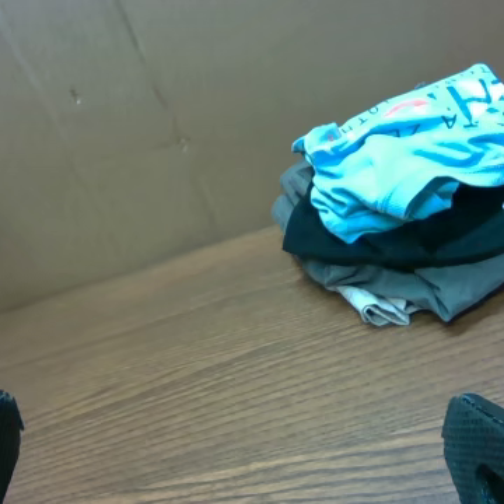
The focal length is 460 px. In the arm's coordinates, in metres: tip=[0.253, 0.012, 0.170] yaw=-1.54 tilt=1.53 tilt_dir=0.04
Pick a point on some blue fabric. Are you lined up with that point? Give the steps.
Blue fabric: pixel (473, 132)
Where the gripper would land if lowered straight down: below the picture
Offset right in the picture ≈ 0.175 m
Offset up in the picture ≈ 0.286 m
Picture right, in the arm's axes = (cos(yaw), sin(yaw)) = (cos(-1.54), sin(-1.54)) = (0.031, -1.000)
Picture up, in the arm's axes = (-sin(yaw), cos(yaw)) = (1.000, 0.031)
Move = offset right * picture right + offset up * picture up = 0.175 * (0.031, -1.000) + 0.286 * (1.000, 0.031) = (0.291, -0.166) m
New position = tip + move = (0.253, 0.012) + (0.291, -0.166) = (0.544, -0.154) m
Distance to move = sqrt(0.291^2 + (-0.166)^2) = 0.335 m
Lined up (within 0.02 m)? 0.335 >= 0.02, so no
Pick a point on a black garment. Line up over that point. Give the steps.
Black garment: pixel (476, 230)
Where the gripper would land if lowered straight down: below the picture
Offset right in the picture ≈ 0.152 m
Offset up in the picture ≈ 0.247 m
Picture right, in the arm's axes = (cos(yaw), sin(yaw)) = (cos(-1.54), sin(-1.54)) = (0.031, -1.000)
Picture up, in the arm's axes = (-sin(yaw), cos(yaw)) = (1.000, 0.031)
Move = offset right * picture right + offset up * picture up = 0.152 * (0.031, -1.000) + 0.247 * (1.000, 0.031) = (0.252, -0.144) m
New position = tip + move = (0.253, 0.012) + (0.252, -0.144) = (0.505, -0.132) m
Distance to move = sqrt(0.252^2 + (-0.144)^2) = 0.290 m
Lined up before moving (within 0.02 m)? 0.290 >= 0.02, so no
